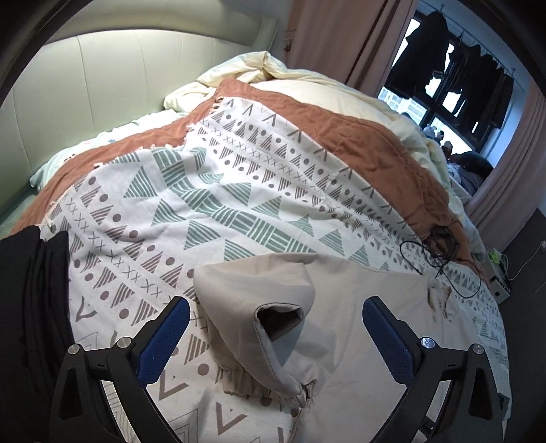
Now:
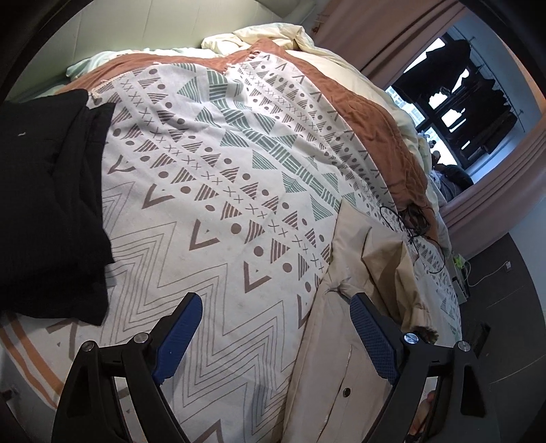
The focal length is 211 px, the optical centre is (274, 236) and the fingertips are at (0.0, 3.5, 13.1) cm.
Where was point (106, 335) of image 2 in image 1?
out of view
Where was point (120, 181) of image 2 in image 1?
[86, 332]
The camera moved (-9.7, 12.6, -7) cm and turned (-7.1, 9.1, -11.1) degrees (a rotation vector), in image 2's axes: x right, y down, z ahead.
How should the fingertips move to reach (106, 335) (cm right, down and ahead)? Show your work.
Match in image 1: out of view, so can't triangulate
Estimated depth ≈ 12.6 cm
Right of the camera ≈ -14.9 cm
Down from the camera ≈ 8.9 cm
From the fingertips = (right, down, depth) - fingertips = (-14.9, 8.9, 12.6) - (0.0, 3.5, 13.1) = (-14.9, 5.4, -0.5) cm
Is that point where the fingertips would close? no
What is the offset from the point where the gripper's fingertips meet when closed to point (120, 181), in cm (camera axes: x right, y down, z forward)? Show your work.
Match in image 1: (86, 332)
Lens distortion: too large to triangulate
Estimated depth ≈ 21.4 cm
Right of the camera ≈ -20.2 cm
Down from the camera ≈ -7.1 cm
From the fingertips = (right, down, depth) - fingertips = (-20.2, -7.1, 21.4) - (0.0, 3.5, 13.1) = (-20.2, -10.6, 8.3) cm
Is that point where the fingertips would close? no
